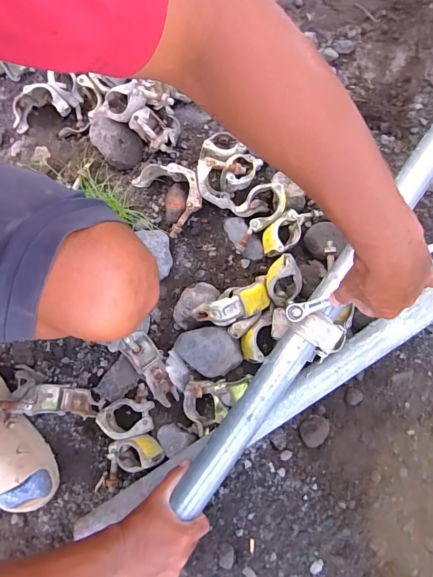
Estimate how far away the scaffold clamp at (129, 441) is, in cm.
56.2
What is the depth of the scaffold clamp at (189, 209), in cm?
63.1
